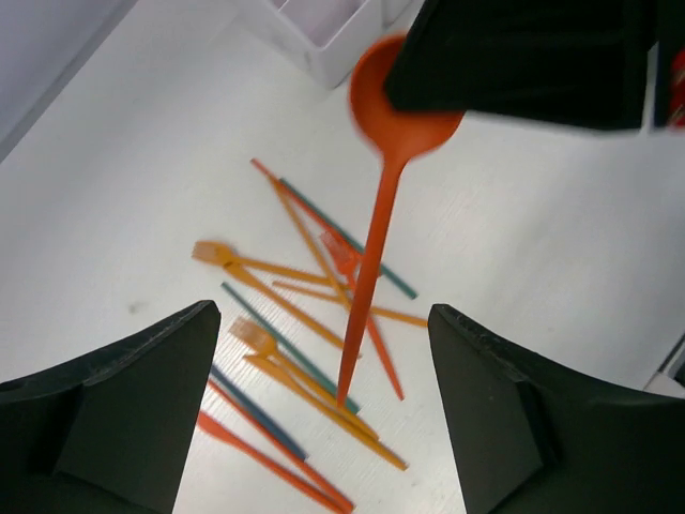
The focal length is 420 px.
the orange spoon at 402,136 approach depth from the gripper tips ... 4.5 centimeters.
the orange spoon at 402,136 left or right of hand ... Right.
